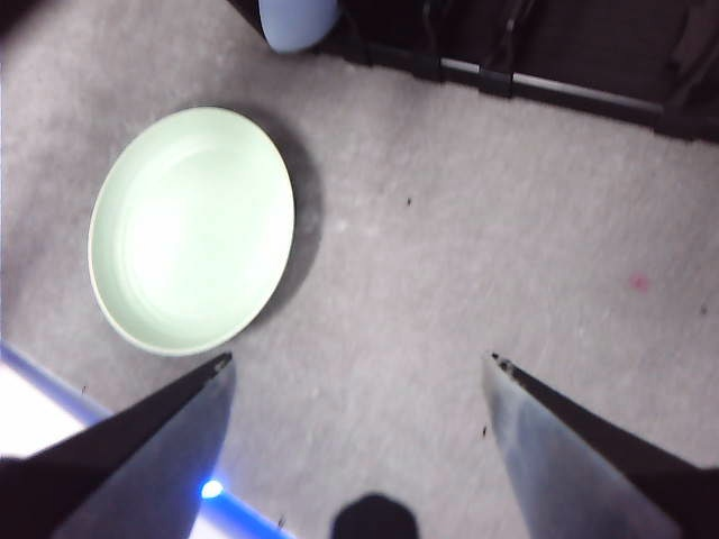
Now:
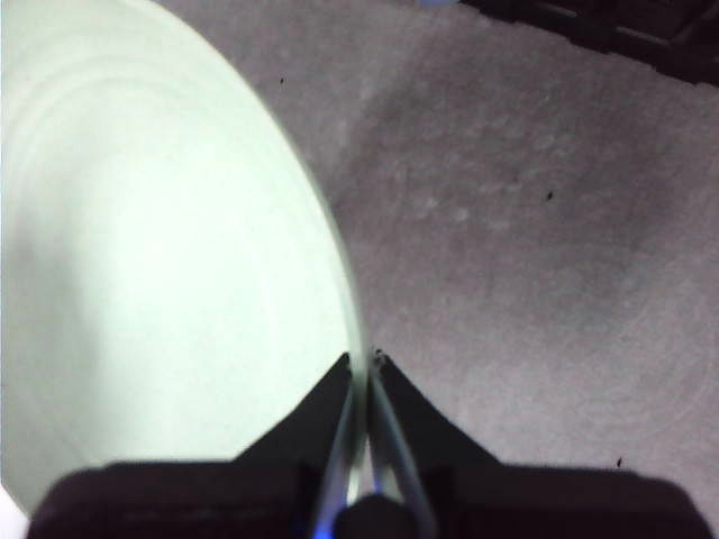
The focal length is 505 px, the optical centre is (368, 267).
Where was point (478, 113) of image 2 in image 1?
[349, 140]
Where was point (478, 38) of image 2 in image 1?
[345, 82]
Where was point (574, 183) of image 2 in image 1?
[427, 189]
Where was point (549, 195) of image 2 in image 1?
[409, 202]
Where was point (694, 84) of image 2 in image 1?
[511, 100]
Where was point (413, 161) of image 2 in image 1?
[300, 184]
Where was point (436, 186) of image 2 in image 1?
[319, 203]
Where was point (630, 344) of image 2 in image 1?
[483, 320]
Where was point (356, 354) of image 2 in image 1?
moved
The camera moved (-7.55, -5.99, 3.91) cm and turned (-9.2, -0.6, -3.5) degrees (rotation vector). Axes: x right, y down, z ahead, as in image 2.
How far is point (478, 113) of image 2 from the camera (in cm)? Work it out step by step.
Match in image 1: (349, 140)
Lens distortion: small
Without the rotation = (349, 140) rotated by (9.2, 0.6, 3.5) degrees = (364, 49)
Parallax in x = 364 − 478 = -114 px
Pixels from centre = 364 − 368 = -4 px
Depth = (focal length × move right − pixels from centre × move ahead) ÷ parallax = (505 × (-7.55) − (-4) × 3.91) ÷ (-114) = (-3812.75 − (-15.64)) ÷ (-114) = -3797.11 ÷ (-114) = 33.3 cm
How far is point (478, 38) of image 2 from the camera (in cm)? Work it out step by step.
Match in image 1: (345, 82)
Lens distortion: small
Without the rotation = (345, 82) rotated by (9.2, 0.6, 3.5) degrees = (364, -18)
Parallax in x = 364 − 478 = -114 px
Pixels from centre = 364 − 368 = -4 px
Depth = (focal length × move right − pixels from centre × move ahead) ÷ parallax = (505 × (-7.55) − (-4) × 3.91) ÷ (-114) = (-3812.75 − (-15.64)) ÷ (-114) = -3797.11 ÷ (-114) = 33.3 cm
